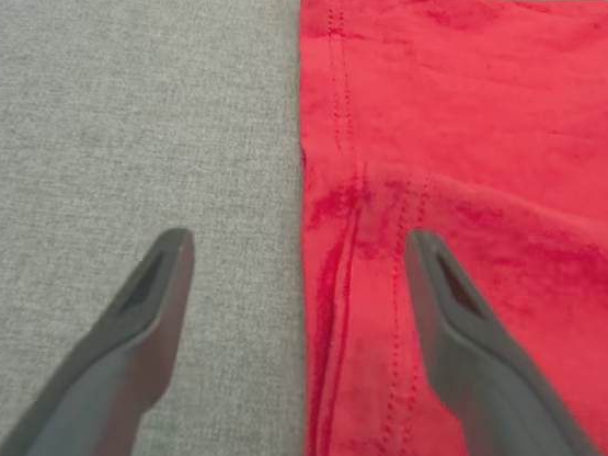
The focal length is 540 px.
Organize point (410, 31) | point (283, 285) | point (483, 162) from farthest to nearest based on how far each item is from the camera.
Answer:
point (410, 31)
point (483, 162)
point (283, 285)

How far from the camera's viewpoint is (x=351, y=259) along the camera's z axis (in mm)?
147

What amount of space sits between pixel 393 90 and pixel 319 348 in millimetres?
104

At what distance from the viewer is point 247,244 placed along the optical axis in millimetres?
154

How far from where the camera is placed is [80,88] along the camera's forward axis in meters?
0.186

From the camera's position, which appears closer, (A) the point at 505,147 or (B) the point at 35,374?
(B) the point at 35,374

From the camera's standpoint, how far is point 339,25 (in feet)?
0.692

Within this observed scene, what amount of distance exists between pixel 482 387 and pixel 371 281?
2.76 inches

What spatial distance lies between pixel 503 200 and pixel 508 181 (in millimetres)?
23

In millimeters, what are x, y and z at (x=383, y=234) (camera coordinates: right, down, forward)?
(23, 1, 150)

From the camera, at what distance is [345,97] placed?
0.188 metres

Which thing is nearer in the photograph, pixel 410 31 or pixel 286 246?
pixel 286 246

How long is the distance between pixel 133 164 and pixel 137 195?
1.3 cm

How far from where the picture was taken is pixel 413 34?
214 mm

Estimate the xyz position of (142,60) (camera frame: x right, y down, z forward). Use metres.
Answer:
(-0.061, -0.064, 0.198)

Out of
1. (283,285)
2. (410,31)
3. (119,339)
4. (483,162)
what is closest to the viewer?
(119,339)

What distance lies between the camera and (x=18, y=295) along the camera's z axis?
0.139 meters

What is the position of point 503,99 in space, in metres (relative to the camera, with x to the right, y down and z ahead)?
(0.074, -0.048, 0.199)

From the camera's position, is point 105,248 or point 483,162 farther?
point 483,162

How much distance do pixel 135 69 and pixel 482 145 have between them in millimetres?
128

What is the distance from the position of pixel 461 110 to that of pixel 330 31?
6.1 centimetres

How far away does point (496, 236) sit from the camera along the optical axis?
152 millimetres

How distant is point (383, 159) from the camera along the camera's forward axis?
16.8 centimetres
